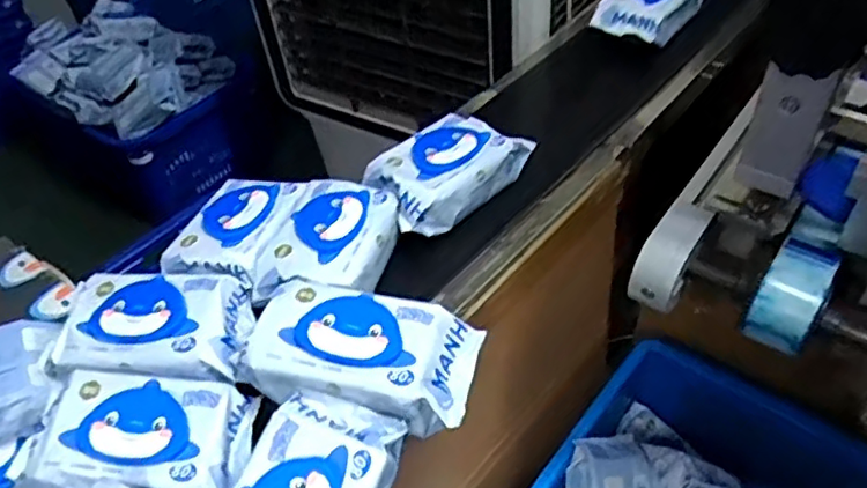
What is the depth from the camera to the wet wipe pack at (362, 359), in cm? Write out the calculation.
Edges: (252, 330), (473, 382)
Real size across the line of sight ≈ 21.0 cm
Apparent size = sqrt((473 - 252)^2 + (382 - 330)^2) = 227 px
Focal length ≈ 700 px
Distance = focal length * real size / apparent size = 700 * 21.0 / 227 = 64.8 cm
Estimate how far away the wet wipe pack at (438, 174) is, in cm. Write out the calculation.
Edges: (400, 232), (524, 138)
Real size across the line of sight ≈ 19.0 cm
Apparent size = sqrt((524 - 400)^2 + (232 - 138)^2) = 156 px
Distance = focal length * real size / apparent size = 700 * 19.0 / 156 = 85.3 cm
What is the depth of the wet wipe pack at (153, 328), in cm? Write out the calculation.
Edges: (68, 315), (252, 330)
Real size across the line of sight ≈ 18.2 cm
Apparent size = sqrt((252 - 68)^2 + (330 - 315)^2) = 185 px
Distance = focal length * real size / apparent size = 700 * 18.2 / 185 = 68.9 cm
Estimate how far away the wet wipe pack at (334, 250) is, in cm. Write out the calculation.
Edges: (262, 248), (394, 247)
Real size across the line of sight ≈ 14.2 cm
Apparent size = sqrt((394 - 262)^2 + (248 - 247)^2) = 132 px
Distance = focal length * real size / apparent size = 700 * 14.2 / 132 = 75.3 cm
